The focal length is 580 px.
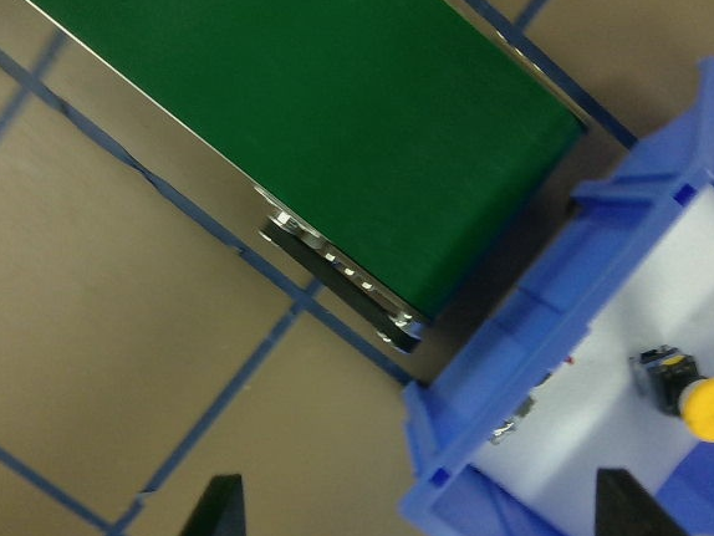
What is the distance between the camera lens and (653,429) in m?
0.42

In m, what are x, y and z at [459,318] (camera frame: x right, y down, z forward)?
(0.076, 0.038, 0.428)

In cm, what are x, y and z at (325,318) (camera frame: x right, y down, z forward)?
(-2.3, 3.8, 43.0)

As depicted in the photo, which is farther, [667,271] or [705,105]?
[667,271]

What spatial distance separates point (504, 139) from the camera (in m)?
0.34

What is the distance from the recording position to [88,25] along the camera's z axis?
13.08 inches

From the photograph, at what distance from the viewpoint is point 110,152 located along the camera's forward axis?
0.41m

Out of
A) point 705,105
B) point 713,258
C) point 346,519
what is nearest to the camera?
point 705,105

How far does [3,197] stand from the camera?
419 mm

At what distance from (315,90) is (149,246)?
175 millimetres

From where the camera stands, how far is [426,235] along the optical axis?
13.75 inches

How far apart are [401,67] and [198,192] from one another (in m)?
0.17

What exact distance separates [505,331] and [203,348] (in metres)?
0.22

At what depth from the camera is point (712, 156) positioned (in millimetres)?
289

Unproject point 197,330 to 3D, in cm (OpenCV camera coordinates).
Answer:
(-11.8, 4.6, 43.1)

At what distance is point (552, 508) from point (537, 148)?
26.3cm

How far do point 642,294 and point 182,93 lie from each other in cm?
33.8

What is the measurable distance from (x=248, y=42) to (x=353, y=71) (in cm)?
6.2

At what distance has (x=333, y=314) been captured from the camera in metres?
0.43

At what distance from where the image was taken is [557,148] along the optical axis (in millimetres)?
342

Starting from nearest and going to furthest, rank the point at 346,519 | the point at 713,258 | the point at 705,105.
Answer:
the point at 705,105 < the point at 713,258 < the point at 346,519

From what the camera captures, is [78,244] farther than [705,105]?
Yes
